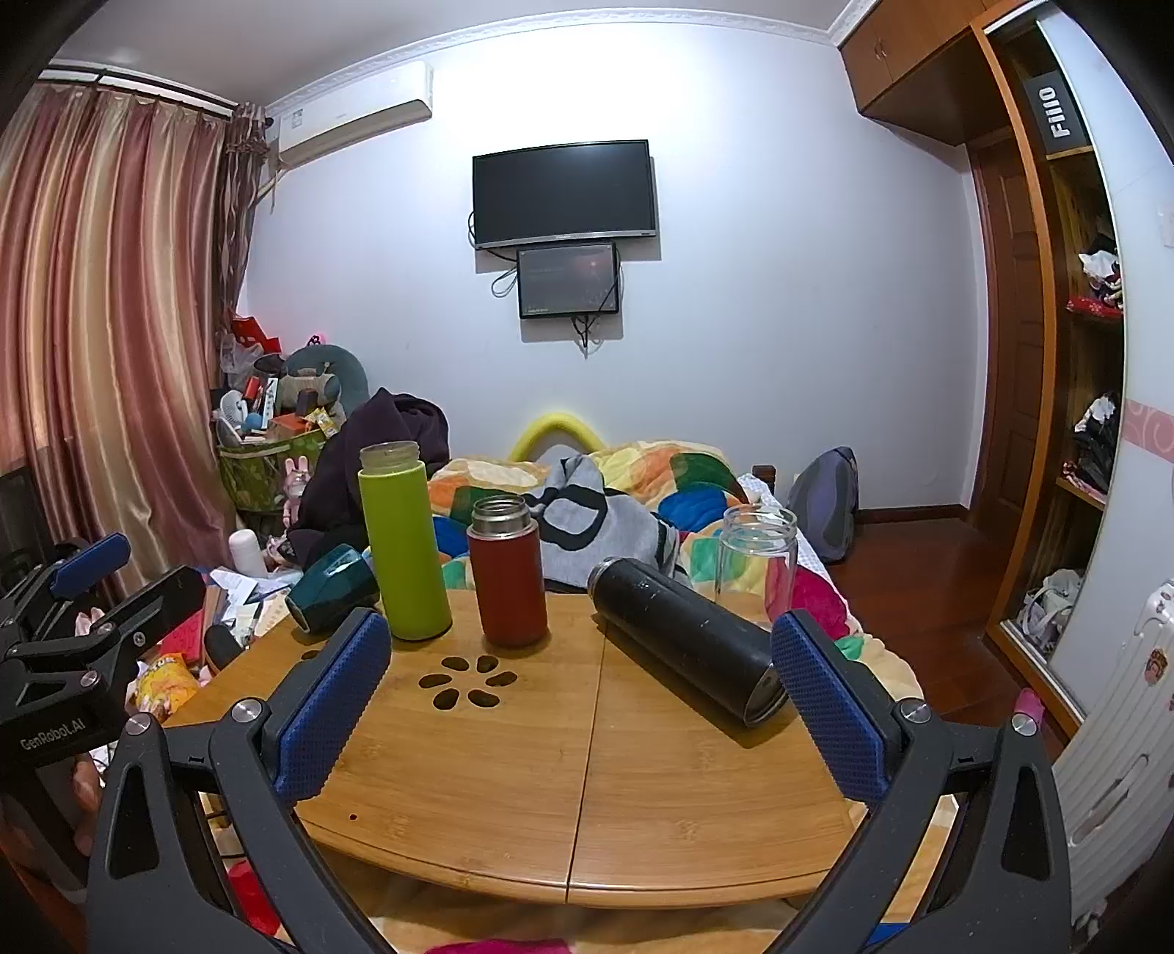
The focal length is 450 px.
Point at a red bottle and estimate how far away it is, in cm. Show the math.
Position in the image: (503, 534)
Edges: (473, 575), (541, 568)
Apparent size = sqrt((541 - 473)^2 + (575 - 568)^2) = 68 px
Real size ≈ 5.7 cm
Depth = focal length * real size / apparent size = 450 * 5.7 / 68 = 37.7 cm
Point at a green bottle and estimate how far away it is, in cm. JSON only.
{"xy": [393, 481], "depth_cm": 34.9}
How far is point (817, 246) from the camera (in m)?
1.52
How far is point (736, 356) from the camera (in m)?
1.72
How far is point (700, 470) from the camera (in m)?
0.99
